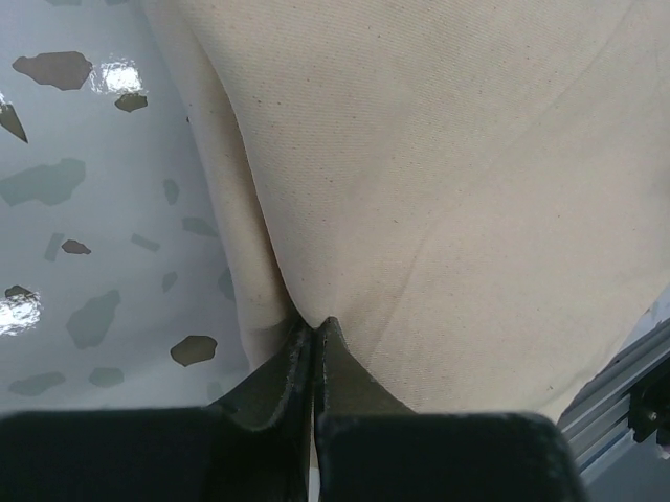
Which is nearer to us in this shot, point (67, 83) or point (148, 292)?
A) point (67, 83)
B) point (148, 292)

A)

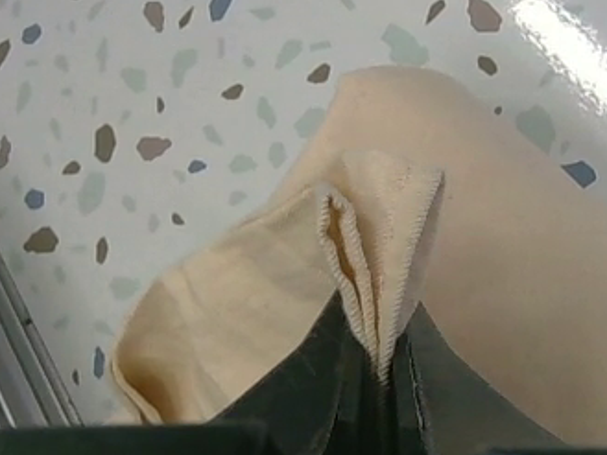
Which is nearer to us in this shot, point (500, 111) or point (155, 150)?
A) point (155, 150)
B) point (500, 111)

B)

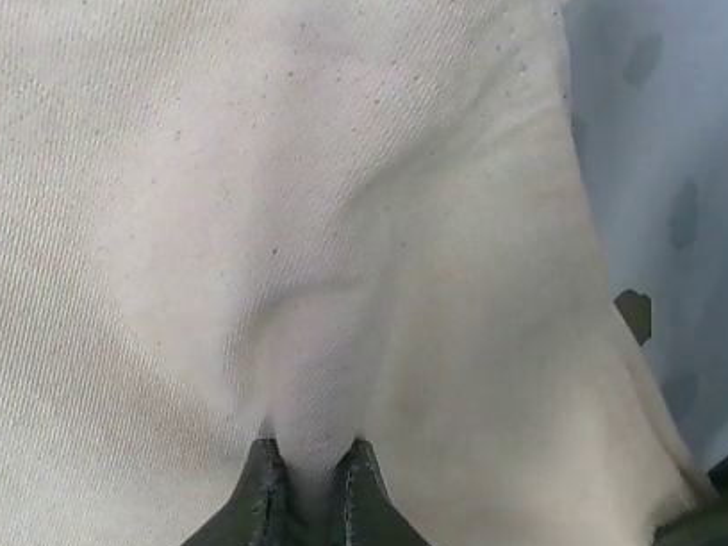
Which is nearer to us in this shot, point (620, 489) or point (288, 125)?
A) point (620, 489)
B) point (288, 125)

B)

